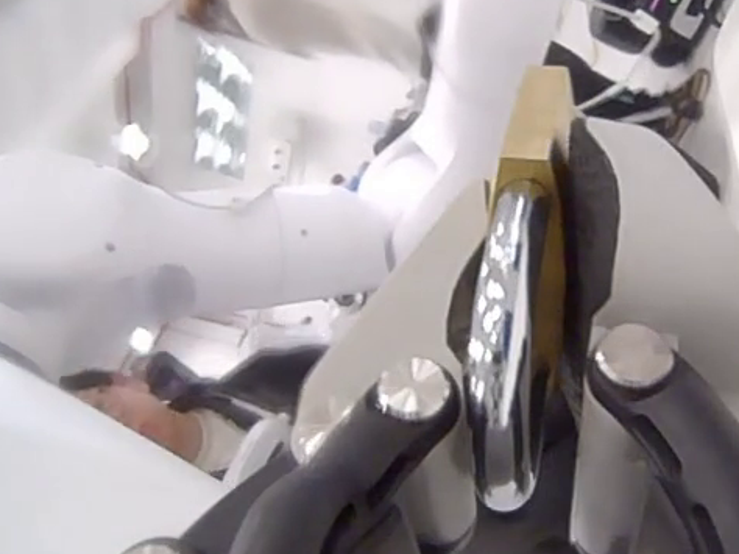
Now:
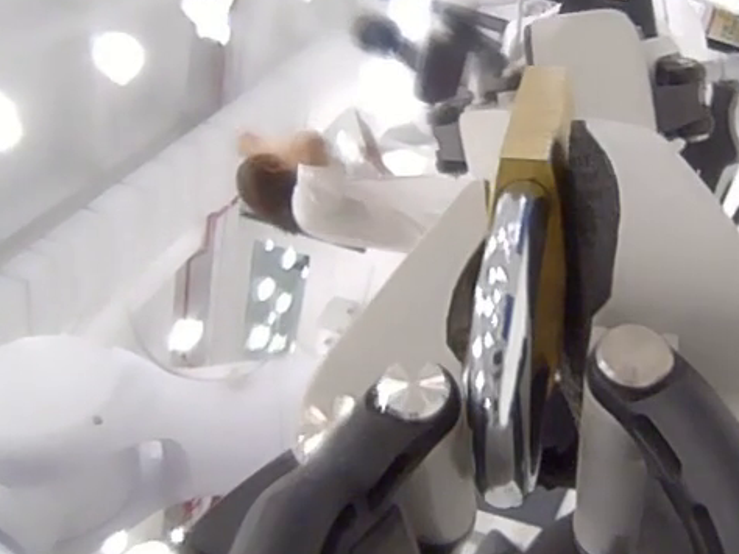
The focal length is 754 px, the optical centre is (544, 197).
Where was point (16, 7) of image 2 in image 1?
out of view
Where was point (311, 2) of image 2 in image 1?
out of view
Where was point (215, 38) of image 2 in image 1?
out of view
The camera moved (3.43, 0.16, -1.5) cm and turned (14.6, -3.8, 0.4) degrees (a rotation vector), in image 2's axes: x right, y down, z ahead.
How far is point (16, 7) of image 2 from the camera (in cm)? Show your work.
Same point in image 1: out of view, so can't triangulate
Estimated depth ≈ 389.4 cm
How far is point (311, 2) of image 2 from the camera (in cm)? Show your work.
Same point in image 1: out of view, so can't triangulate
Estimated depth ≈ 586.2 cm
